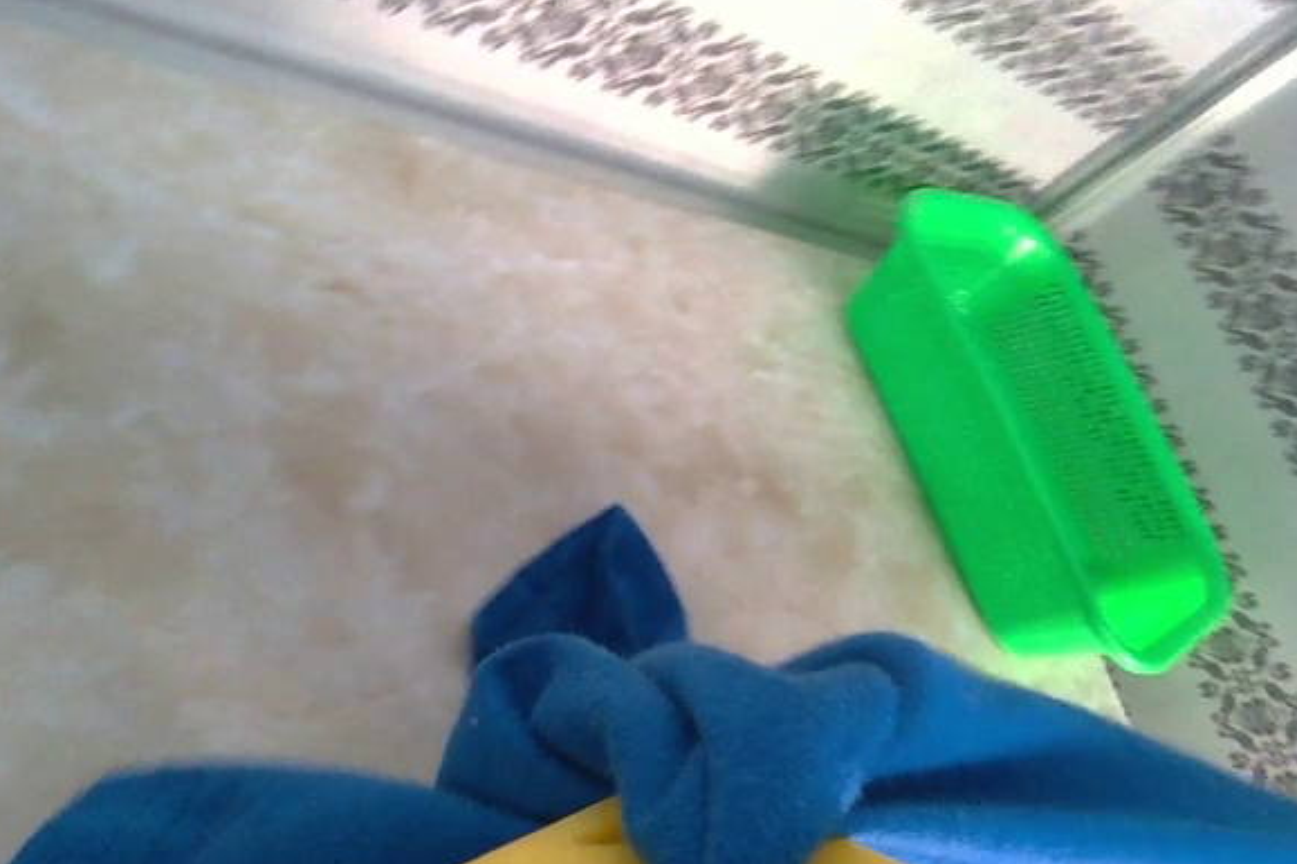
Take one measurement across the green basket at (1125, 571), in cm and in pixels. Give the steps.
True size ~ 36.0 cm
Opposite edges: (909, 196), (1147, 672)
Size in the image = sqrt((1147 - 909)**2 + (672 - 196)**2) = 532 px
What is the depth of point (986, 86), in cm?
65.6
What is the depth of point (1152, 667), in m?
0.57
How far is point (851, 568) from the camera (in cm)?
57.8
